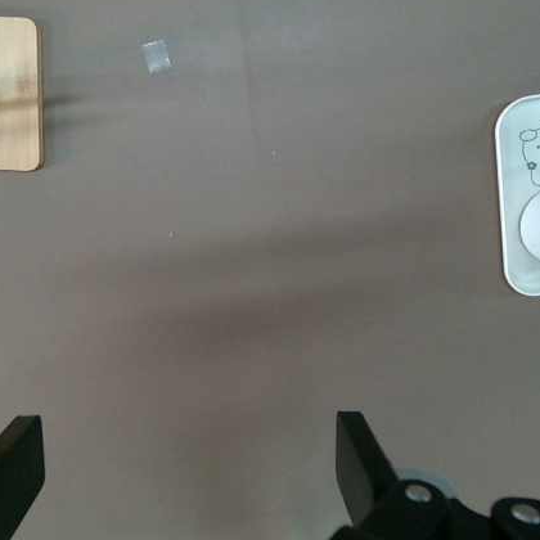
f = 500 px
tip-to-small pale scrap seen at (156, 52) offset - 6.2 centimeters left, then 22.6 centimeters up, then 38.3 centimeters forward.
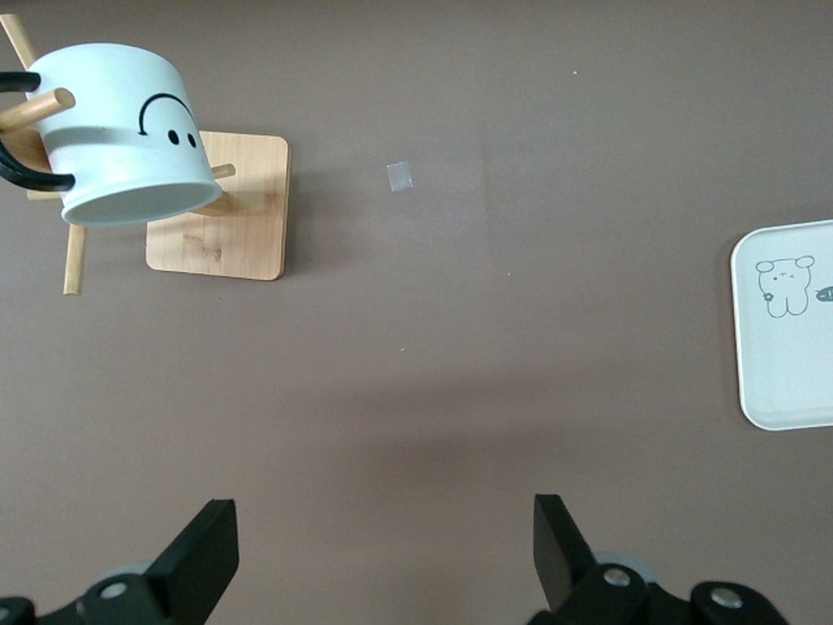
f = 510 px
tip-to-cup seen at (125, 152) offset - 15.6 centimeters left, then 14.4 centimeters up, then 13.0 centimeters forward.
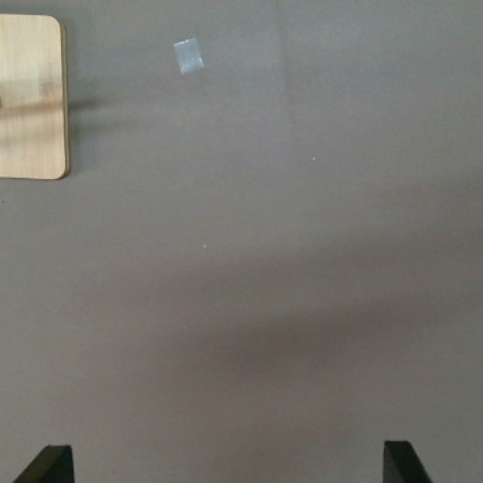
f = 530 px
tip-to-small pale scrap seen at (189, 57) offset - 6.6 centimeters left, then 22.9 centimeters up, then 38.0 centimeters forward.
